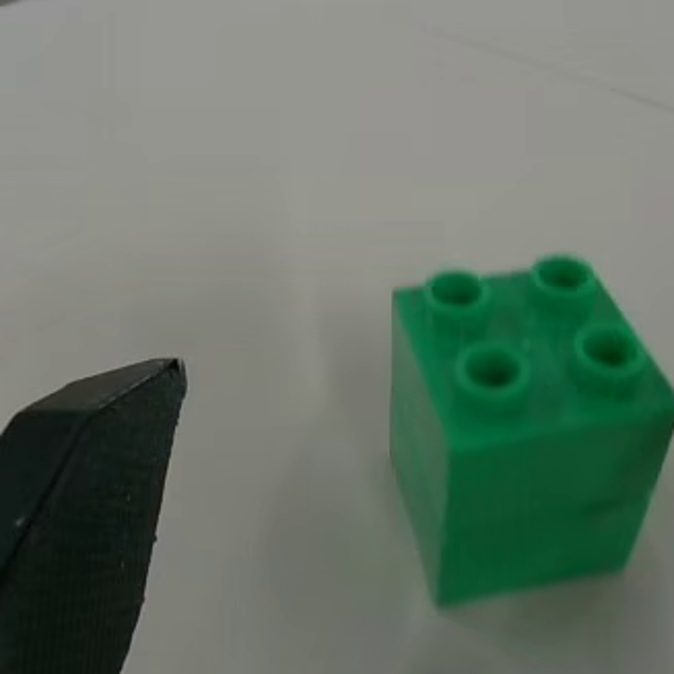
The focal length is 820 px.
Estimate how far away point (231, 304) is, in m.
0.18
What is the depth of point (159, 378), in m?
0.10
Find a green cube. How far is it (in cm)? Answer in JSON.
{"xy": [534, 423], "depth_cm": 10.9}
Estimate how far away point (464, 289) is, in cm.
12.7
